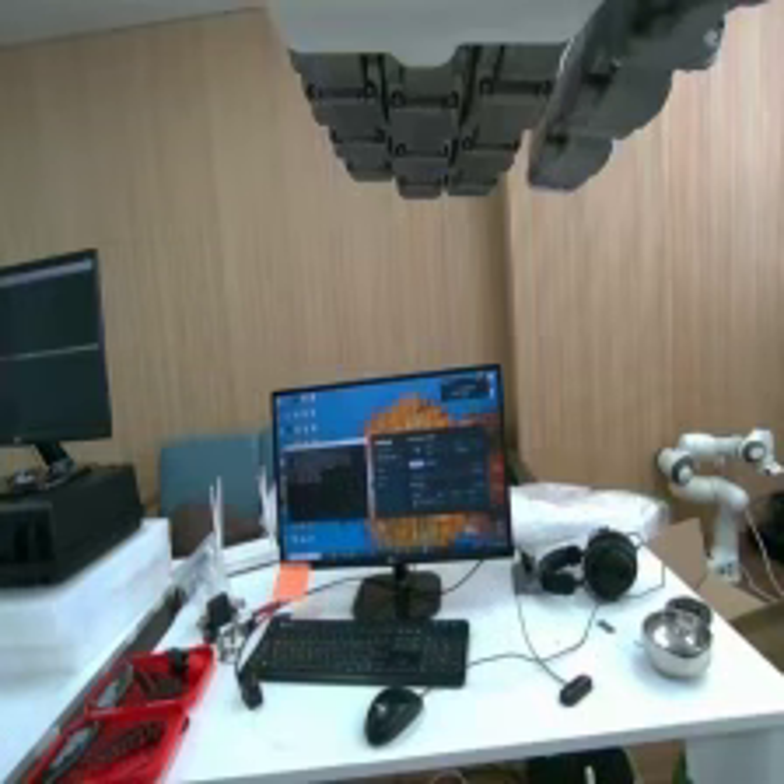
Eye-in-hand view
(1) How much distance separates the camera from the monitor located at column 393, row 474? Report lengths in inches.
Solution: 43.3 in.
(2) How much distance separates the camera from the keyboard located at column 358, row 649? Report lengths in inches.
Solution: 37.7 in.
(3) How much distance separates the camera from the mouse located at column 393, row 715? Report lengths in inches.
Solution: 30.2 in.
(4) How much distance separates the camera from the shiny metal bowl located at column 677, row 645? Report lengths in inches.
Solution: 31.8 in.
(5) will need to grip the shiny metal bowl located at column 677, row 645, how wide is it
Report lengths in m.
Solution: 0.107 m.
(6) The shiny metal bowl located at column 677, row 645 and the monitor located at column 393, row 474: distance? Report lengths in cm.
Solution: 59.4 cm.
